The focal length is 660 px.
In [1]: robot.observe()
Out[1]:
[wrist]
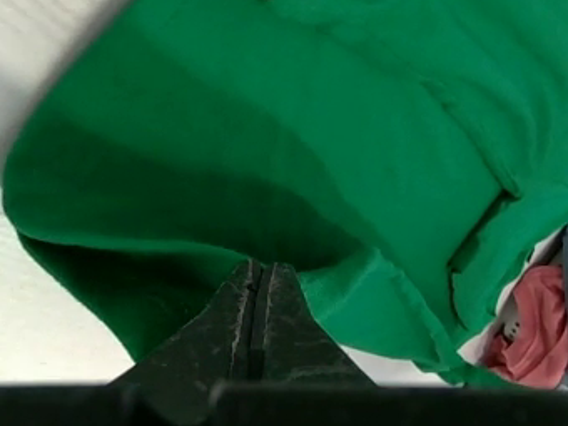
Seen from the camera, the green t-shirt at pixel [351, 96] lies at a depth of 0.271 m.
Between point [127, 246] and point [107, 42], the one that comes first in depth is point [107, 42].
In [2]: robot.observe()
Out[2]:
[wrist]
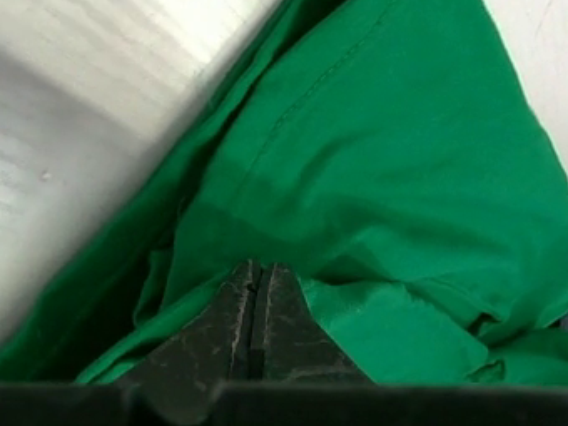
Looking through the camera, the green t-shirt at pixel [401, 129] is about 0.219 m away.
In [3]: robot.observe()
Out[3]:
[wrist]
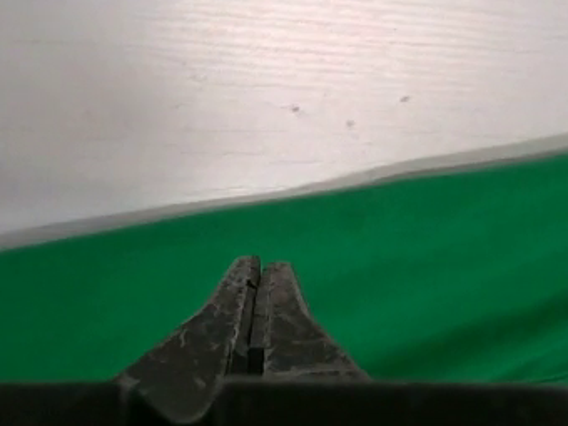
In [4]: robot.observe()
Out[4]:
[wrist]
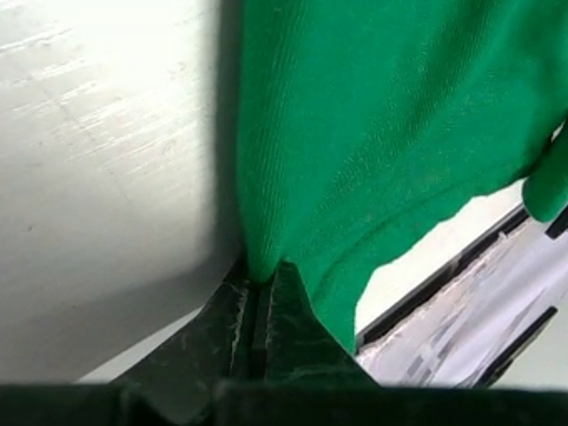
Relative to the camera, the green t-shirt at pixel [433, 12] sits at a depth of 0.129 m.
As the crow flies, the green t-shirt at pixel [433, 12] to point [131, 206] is 0.071 m.
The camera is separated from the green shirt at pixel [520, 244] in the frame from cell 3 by 0.239 m.
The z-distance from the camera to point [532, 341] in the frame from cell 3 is 0.250 m.
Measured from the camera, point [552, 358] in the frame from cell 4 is 2.552 m away.
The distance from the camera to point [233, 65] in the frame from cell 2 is 0.159 m.
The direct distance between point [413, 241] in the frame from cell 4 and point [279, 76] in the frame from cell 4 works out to 0.110 m.
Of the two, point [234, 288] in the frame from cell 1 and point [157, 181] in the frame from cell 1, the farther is point [157, 181] in the frame from cell 1.
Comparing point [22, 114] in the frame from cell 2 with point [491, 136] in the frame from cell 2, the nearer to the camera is point [22, 114] in the frame from cell 2.
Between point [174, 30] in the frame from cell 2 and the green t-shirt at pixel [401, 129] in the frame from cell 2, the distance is 0.101 m.
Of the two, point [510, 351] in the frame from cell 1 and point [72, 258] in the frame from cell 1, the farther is point [510, 351] in the frame from cell 1.
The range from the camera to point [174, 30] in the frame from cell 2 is 0.141 m.
